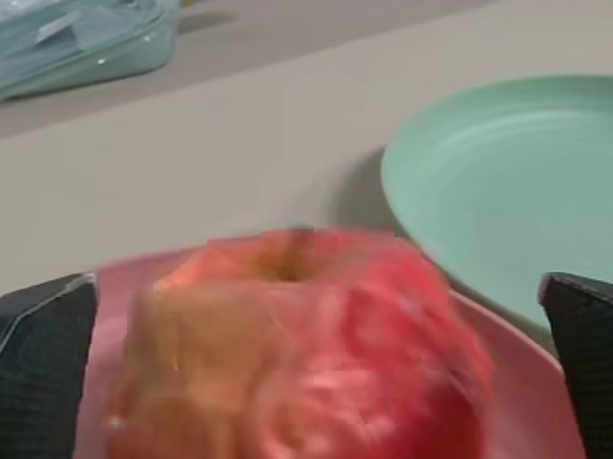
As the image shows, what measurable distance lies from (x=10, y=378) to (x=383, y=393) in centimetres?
6.3

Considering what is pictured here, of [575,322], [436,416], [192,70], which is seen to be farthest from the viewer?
[192,70]

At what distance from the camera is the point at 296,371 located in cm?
11.1

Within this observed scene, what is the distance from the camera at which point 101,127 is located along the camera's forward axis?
350 millimetres

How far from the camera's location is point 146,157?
12.49 inches

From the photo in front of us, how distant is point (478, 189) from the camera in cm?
27.6

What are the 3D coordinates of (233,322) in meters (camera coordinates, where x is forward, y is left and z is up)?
(0.120, 0.014, -0.017)

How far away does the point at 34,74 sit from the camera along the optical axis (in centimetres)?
40.3

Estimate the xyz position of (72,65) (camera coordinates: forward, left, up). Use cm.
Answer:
(40.2, 14.6, 10.2)

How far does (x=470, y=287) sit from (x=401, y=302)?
0.272 feet

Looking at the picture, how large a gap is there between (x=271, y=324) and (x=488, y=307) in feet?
0.32

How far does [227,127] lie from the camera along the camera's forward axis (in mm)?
343

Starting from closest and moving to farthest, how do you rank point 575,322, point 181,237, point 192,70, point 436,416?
point 575,322, point 436,416, point 181,237, point 192,70

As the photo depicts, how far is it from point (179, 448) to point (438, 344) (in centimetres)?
5.0

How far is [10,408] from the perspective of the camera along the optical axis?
0.222ft

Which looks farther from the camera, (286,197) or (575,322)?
(286,197)

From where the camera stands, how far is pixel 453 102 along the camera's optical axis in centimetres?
30.4

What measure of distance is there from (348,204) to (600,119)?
0.432 feet

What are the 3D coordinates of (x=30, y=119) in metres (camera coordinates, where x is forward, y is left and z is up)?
(0.365, 0.156, 0.063)

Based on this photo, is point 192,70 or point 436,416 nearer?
point 436,416

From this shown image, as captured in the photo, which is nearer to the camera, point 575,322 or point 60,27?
point 575,322

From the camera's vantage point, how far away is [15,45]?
0.45 meters
